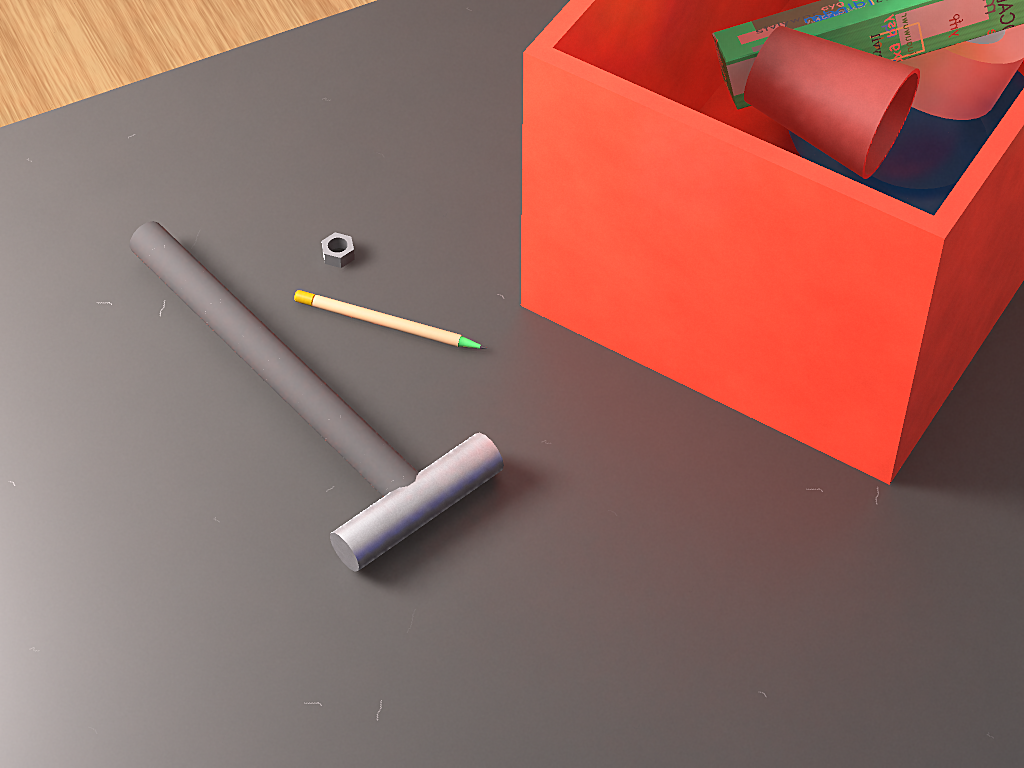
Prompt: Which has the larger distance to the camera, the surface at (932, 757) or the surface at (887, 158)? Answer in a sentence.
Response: Out of the surface at (932, 757) and the surface at (887, 158), the one further from the camera is the surface at (887, 158).

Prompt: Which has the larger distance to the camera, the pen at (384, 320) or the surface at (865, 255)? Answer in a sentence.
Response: Out of the pen at (384, 320) and the surface at (865, 255), the one further from the camera is the pen at (384, 320).

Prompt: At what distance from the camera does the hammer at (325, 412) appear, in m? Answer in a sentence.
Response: The estimated depth of the hammer at (325, 412) from the camera is 1.40 metres.

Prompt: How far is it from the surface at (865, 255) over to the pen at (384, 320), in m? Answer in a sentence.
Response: The surface at (865, 255) and the pen at (384, 320) sit about 0.34 metres from each other.

